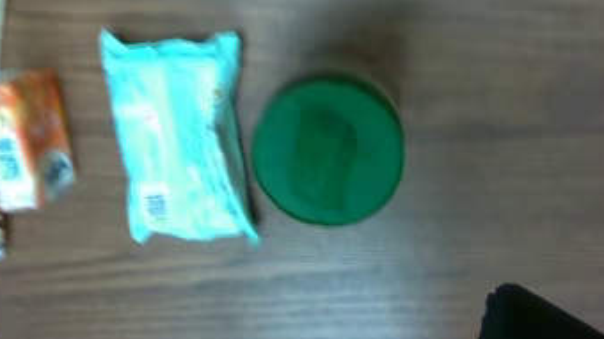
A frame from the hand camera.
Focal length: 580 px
If the photo is revealed on screen with an upward wipe, which of the teal packet at column 169, row 77 or the barcode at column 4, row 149 shows up first?
[a] the barcode [b] the teal packet
-> a
From the camera's perspective, is 'to the left of the teal packet at column 169, row 77' a wrong description of where the barcode is?
[a] yes [b] no
-> b
With scissors working up from the picture's bottom, which of the barcode or the teal packet at column 169, row 77 do they reach first?
[a] the teal packet [b] the barcode
-> b
The barcode sits toward which compass direction, west or east, if this photo was taken with the camera level and looking north?
[a] west [b] east
-> a
What sign is the teal packet at column 169, row 77's horizontal offset from centre if leftward counts as positive, positive or negative?
[a] positive [b] negative
-> a
